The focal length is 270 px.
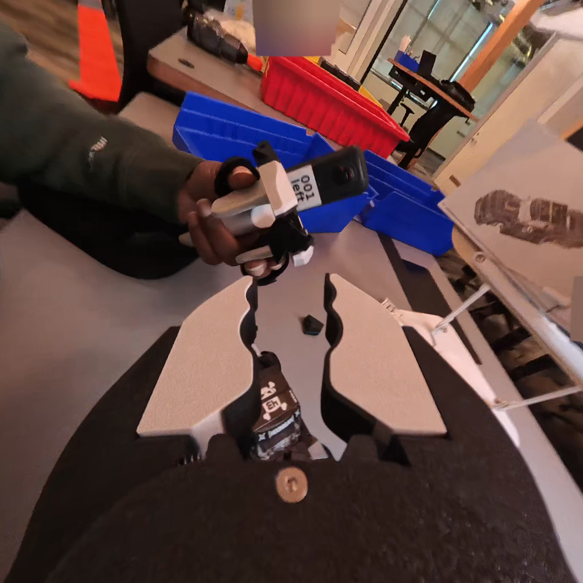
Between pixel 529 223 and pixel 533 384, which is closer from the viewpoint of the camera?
pixel 529 223

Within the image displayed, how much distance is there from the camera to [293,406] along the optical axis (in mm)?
225

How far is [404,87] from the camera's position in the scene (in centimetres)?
319.6

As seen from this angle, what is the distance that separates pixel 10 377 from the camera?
0.619 feet

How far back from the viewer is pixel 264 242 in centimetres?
21.5

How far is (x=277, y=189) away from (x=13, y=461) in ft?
0.755

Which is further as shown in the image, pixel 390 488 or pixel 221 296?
pixel 221 296

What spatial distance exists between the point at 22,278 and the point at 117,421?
0.260 meters

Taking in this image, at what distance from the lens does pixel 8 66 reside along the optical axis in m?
0.237

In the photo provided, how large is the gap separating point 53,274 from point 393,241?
0.641 metres

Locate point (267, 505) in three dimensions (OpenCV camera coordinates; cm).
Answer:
(-0.4, 3.7, 4.6)

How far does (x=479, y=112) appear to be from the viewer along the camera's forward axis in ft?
15.732

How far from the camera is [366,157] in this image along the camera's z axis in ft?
2.357

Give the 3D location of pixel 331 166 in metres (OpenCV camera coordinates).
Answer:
(0.039, -0.121, 0.262)

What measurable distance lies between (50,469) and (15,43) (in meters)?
0.355

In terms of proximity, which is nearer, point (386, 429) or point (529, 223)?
point (386, 429)

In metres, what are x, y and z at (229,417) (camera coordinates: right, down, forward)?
(-0.016, 0.032, 0.067)

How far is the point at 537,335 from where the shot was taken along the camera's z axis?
304 millimetres

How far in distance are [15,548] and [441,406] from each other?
0.759 ft

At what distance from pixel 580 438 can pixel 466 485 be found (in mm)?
2705

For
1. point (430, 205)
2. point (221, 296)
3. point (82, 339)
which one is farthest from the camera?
point (430, 205)

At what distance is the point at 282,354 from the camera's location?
1.002 ft

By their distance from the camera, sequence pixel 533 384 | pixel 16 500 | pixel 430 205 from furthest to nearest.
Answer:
pixel 533 384 → pixel 430 205 → pixel 16 500
